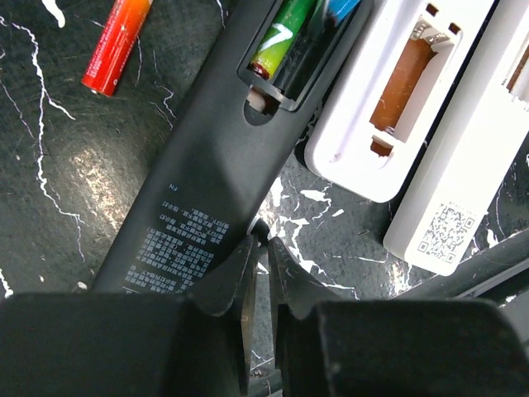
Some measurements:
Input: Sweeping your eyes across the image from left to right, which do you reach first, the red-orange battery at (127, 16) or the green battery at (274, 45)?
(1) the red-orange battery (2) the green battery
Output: 1
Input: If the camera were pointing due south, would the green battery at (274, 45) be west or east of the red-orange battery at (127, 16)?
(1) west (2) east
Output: 1
